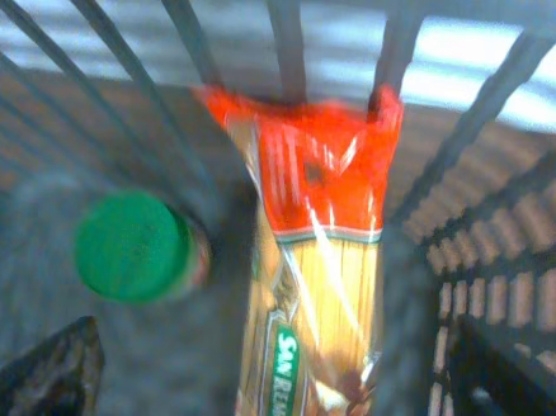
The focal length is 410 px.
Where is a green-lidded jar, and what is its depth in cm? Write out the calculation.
Location: (142, 245)
Edge pixels: (142, 192), (142, 302)
Span in the image = 302 - 192 = 110 px
Actual span: about 6.4 cm
Distance from the camera = focal length * actual span / span in the image = 410 * 6.4 / 110 = 23.9 cm
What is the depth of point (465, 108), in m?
0.156
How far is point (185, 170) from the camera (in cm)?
29.0
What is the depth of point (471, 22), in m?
0.120
